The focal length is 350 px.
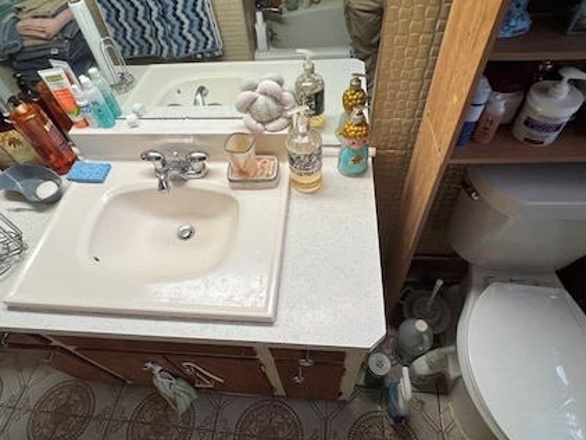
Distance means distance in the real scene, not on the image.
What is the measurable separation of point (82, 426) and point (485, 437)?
4.43 ft

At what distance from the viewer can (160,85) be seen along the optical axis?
92 centimetres

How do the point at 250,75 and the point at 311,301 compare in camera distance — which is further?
the point at 250,75

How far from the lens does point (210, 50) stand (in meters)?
0.86

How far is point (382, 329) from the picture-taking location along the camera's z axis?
2.14 feet

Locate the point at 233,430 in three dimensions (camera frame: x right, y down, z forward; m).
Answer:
(-0.21, 0.73, 1.20)

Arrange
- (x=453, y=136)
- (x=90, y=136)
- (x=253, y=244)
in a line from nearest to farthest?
1. (x=453, y=136)
2. (x=253, y=244)
3. (x=90, y=136)

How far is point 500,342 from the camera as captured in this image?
0.93 metres

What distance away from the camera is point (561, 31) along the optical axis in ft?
1.93

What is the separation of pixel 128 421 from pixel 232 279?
3.04 feet

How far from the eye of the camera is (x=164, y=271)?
863mm

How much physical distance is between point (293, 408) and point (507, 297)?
2.61ft

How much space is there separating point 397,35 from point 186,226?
675mm

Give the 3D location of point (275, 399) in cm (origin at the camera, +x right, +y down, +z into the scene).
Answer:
(-6, 65, 126)

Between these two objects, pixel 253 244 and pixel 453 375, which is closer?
pixel 253 244

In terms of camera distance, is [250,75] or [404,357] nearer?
[250,75]

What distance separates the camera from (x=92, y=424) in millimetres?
1233

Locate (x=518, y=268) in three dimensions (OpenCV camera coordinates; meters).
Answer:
(0.67, 0.14, 1.04)

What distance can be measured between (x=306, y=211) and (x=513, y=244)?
574 millimetres

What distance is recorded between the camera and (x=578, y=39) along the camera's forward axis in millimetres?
569

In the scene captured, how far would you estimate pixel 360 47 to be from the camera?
2.63ft

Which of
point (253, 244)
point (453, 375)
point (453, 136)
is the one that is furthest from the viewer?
point (453, 375)

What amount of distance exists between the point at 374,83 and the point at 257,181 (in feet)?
1.15
